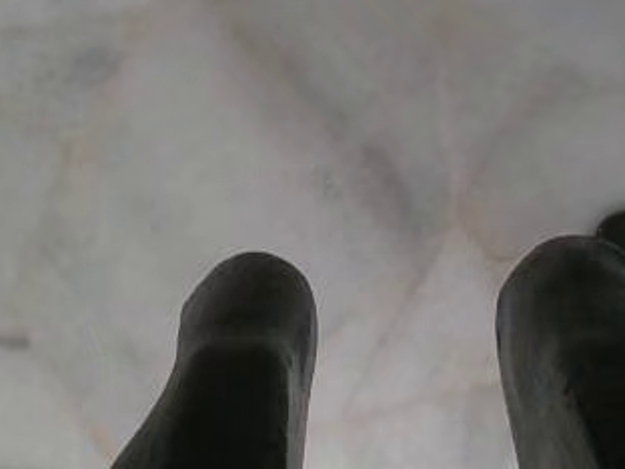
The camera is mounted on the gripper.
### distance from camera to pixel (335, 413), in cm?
65.1 centimeters

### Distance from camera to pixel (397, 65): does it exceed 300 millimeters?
yes

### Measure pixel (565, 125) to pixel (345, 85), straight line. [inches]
6.5 inches

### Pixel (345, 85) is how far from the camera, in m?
0.623 meters

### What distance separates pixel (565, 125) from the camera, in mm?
592 millimeters

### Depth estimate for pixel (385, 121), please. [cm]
61.9 centimeters

